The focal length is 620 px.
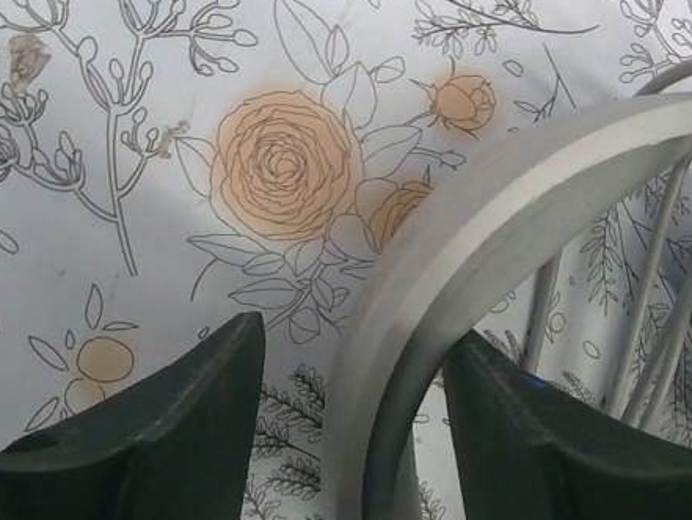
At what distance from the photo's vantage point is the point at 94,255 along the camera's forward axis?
0.147 m

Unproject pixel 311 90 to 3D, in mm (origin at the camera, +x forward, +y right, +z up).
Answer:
(162, -9, 45)

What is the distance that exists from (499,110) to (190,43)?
8.9 cm

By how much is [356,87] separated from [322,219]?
0.121 feet

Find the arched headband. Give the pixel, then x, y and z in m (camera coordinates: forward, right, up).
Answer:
(400,299), at (0.122, 0.011, -0.008)

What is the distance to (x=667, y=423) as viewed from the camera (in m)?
0.208

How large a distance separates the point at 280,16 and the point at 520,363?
122 millimetres

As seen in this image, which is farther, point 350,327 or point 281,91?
point 281,91

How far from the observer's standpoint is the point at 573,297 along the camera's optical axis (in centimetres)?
19.3

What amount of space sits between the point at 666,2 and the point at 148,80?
168 millimetres

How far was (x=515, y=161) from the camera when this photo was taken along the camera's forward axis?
0.125 metres

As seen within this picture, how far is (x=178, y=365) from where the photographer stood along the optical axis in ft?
0.359

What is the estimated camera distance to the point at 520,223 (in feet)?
0.409

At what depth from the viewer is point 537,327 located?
7.40 inches

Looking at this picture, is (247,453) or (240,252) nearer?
(247,453)

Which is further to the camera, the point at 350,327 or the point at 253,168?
the point at 253,168

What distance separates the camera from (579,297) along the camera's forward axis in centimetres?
19.4

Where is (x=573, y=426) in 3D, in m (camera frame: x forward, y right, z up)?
(0.083, 0.031, -0.023)
